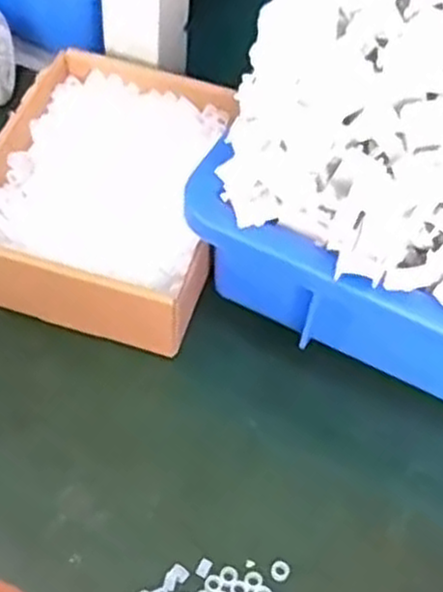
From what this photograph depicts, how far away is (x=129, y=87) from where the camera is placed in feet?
1.66

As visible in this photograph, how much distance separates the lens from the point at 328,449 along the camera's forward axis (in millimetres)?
407

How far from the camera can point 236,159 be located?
0.38 metres

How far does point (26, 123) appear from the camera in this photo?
0.48 meters

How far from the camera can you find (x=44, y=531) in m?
0.36

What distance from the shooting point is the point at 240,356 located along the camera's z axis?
0.44 metres

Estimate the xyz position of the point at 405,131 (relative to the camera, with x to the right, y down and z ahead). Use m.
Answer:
(0.087, -0.074, 0.378)

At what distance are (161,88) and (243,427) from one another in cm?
22.5

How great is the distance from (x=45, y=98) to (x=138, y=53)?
65 millimetres

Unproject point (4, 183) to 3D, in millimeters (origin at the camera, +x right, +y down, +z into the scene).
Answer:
(-127, -62, 455)

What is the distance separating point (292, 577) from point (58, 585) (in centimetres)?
11.7

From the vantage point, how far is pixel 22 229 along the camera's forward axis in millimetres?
451

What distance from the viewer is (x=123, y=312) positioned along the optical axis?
431 millimetres

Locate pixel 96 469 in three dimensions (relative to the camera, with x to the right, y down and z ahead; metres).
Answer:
(-0.068, 0.094, 0.391)

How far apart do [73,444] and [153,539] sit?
71 mm

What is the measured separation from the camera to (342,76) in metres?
0.41

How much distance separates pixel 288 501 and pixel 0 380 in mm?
176

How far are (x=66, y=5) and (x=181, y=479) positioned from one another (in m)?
0.32
